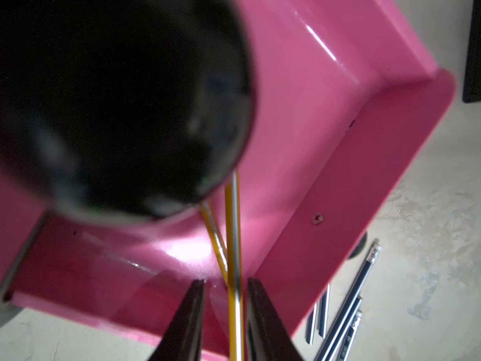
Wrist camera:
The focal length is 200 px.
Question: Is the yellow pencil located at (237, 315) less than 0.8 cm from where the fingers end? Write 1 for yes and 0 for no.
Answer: 0

